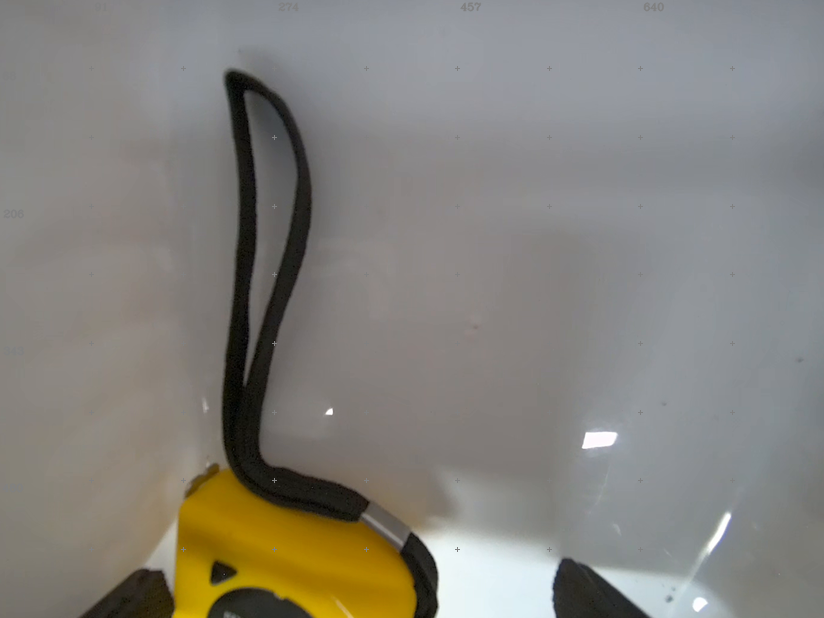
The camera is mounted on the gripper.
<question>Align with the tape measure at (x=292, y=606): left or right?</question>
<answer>Left.</answer>
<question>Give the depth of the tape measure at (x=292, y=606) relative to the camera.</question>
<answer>About 0.089 metres.</answer>
